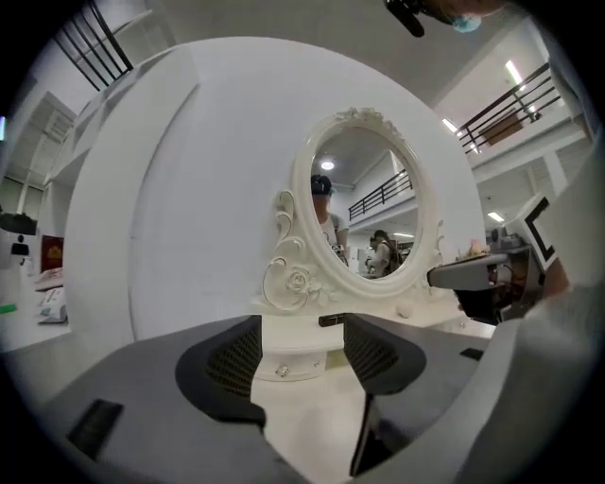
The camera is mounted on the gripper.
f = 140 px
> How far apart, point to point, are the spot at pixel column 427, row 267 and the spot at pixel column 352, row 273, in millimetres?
About 317 mm, straight-line.
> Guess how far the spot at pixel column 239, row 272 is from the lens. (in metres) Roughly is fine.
Around 0.37 m.
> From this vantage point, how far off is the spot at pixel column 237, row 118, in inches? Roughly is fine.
16 in.
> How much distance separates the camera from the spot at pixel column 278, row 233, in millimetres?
Roughly 389 mm.
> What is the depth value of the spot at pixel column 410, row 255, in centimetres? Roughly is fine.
About 45 cm.
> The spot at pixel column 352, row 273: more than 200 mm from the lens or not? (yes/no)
Yes.
